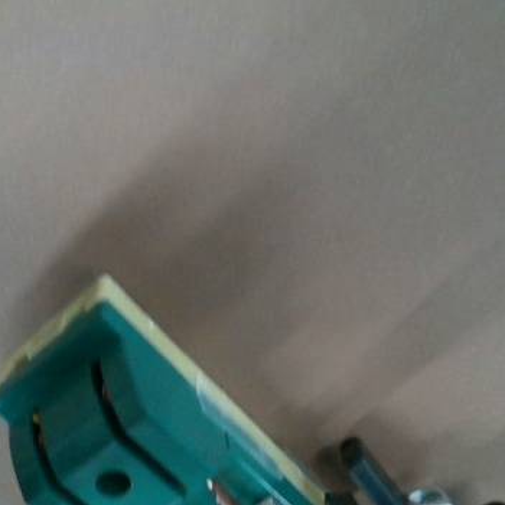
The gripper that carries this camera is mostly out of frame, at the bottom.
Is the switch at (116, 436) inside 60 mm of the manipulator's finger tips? Yes.
